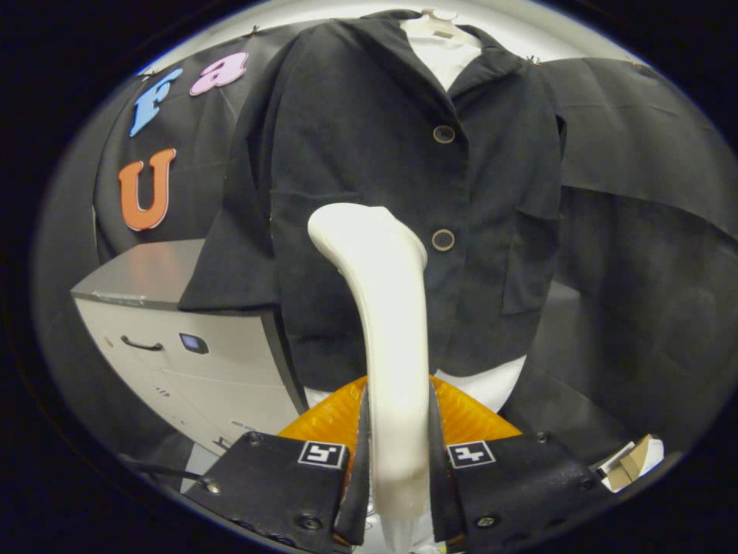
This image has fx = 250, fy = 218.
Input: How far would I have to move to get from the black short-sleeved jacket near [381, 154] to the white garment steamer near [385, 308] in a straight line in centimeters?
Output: 17.0 centimetres
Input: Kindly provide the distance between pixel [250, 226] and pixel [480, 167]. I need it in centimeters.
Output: 27.5 centimetres
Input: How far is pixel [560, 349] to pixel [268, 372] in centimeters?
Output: 96.2 centimetres
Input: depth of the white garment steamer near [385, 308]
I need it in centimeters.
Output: 12.0 centimetres
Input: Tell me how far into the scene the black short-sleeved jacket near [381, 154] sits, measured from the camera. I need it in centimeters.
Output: 20.4 centimetres
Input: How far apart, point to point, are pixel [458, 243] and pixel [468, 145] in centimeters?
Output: 12.2 centimetres
